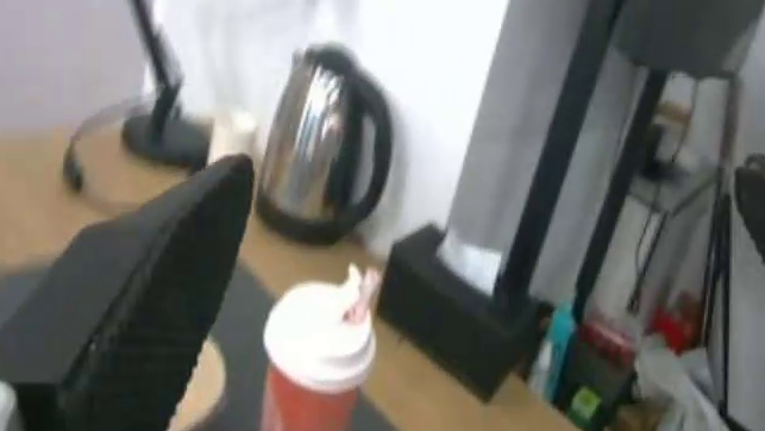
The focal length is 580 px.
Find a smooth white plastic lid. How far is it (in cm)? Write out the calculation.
Location: (323, 351)
Endpoints: (269, 355), (370, 321)
Size in pixels = √((370 − 269)² + (355 − 321)²) = 107 px
True size ≈ 8.2 cm
Depth = focal length × true size ÷ size in pixels = 580 × 8.2 ÷ 107 = 44.4 cm
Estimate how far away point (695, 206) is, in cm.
269.4
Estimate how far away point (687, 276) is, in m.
2.918
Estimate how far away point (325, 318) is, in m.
0.461
